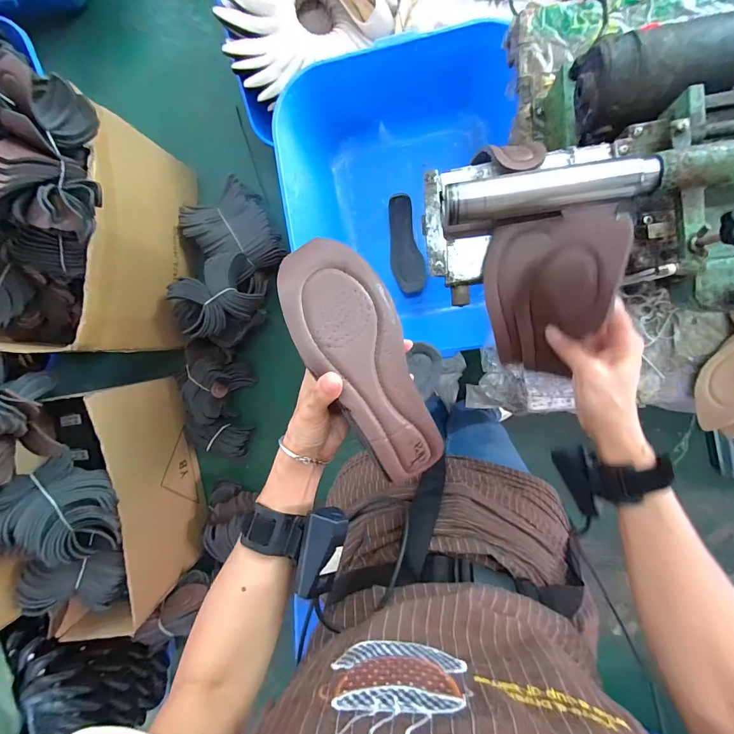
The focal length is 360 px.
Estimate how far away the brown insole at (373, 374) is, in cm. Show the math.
Edge pixels: (304, 244), (420, 475)
Actual span ≈ 20.6 cm
Span in pixels = √((420 − 304)² + (475 − 244)²) = 258 px
Depth = focal length × actual span / span in pixels = 360 × 20.6 / 258 = 28.7 cm
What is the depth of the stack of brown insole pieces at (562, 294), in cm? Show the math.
Edge pixels: (569, 210), (568, 377)
Actual span ≈ 15.5 cm
Span in pixels = √((569 − 568)² + (377 − 210)²) = 167 px
Depth = focal length × actual span / span in pixels = 360 × 15.5 / 167 = 33.4 cm
